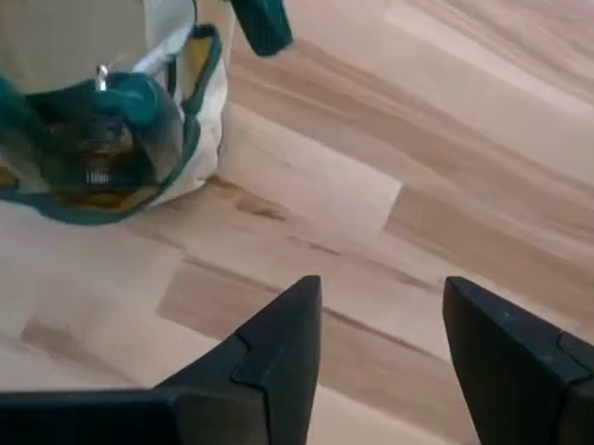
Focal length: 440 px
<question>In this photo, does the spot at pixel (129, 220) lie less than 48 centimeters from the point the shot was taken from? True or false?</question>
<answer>True.</answer>
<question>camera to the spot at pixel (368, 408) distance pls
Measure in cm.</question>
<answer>About 27.1 centimeters.</answer>
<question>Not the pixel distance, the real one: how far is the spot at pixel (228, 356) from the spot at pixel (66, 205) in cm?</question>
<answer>About 12.7 centimeters.</answer>
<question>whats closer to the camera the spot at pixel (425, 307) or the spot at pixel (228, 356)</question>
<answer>The spot at pixel (228, 356).</answer>
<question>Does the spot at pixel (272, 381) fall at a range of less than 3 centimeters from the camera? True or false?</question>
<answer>False.</answer>
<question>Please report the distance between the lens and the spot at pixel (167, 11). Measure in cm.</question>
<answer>About 14.3 centimeters.</answer>
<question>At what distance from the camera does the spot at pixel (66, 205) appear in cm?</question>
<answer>About 16.8 centimeters.</answer>
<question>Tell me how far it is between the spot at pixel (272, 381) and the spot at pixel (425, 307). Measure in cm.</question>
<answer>About 22.7 centimeters.</answer>
